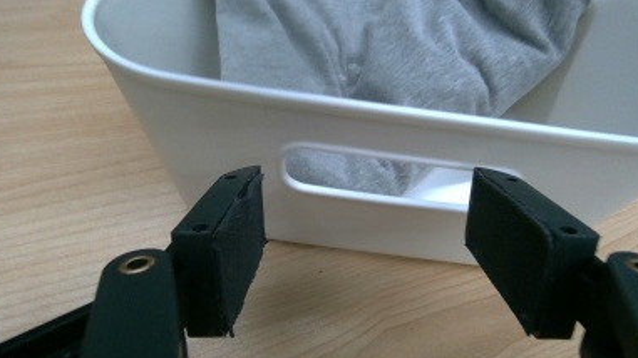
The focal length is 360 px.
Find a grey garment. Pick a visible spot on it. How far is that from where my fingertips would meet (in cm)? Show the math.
Where the fingertips would meet: at (362, 196), depth ≈ 11.4 cm
Grey garment: at (436, 40), depth ≈ 17.8 cm
Ahead = object depth - fingertip depth = 17.8 - 11.4 = 6.4 cm
Right of the fingertips ≈ 4.2 cm
Down from the fingertips ≈ -7.2 cm
Straight-line distance = √(ahead² + right² + down²) = √(6.4² + 4.2² + (-7.2)²) = 10.5 cm
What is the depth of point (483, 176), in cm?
8.9
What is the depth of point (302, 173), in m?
0.155
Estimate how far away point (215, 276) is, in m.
0.069
